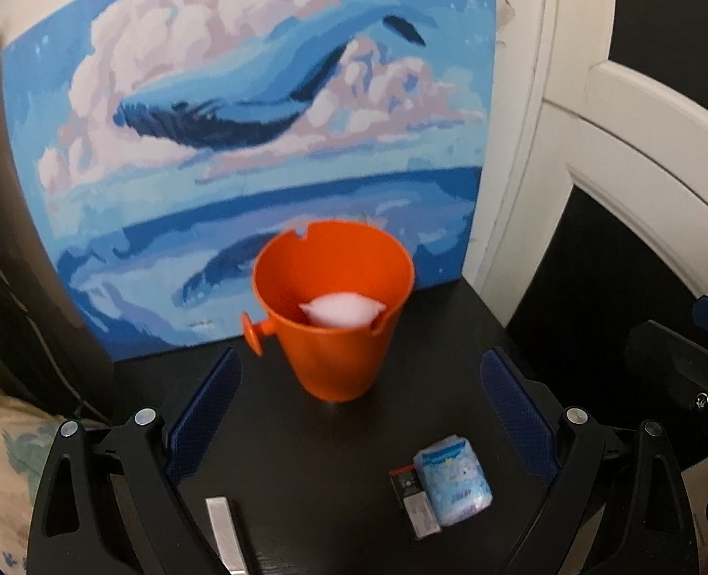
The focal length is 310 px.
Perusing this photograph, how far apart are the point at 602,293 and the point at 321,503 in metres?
0.384

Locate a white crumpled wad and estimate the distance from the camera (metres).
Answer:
(343, 311), 0.278 metres

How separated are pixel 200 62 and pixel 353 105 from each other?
135 mm

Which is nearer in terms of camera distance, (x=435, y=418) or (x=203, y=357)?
(x=435, y=418)

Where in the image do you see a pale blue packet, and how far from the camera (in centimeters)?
(453, 478), 23.0 centimeters

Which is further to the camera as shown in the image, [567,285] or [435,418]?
[567,285]

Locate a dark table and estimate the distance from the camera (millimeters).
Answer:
(314, 453), 262 millimeters

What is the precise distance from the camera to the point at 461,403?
297mm

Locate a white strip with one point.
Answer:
[225,534]

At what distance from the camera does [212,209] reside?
0.819ft

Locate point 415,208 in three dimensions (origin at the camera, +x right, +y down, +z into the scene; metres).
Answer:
(0.066, -0.084, 0.323)

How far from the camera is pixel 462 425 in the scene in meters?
0.280

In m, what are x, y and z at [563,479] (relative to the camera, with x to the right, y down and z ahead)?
(0.044, 0.042, 0.046)

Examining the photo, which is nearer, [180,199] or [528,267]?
[180,199]

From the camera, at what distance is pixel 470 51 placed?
22.4 cm

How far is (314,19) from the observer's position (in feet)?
0.576

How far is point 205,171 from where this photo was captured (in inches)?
8.95

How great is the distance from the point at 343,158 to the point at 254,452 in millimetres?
288

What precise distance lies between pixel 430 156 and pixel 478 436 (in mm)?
288

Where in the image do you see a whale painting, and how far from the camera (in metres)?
(263, 123), 0.220 metres

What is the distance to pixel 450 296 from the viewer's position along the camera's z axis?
0.403m

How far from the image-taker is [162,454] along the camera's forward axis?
0.060 m
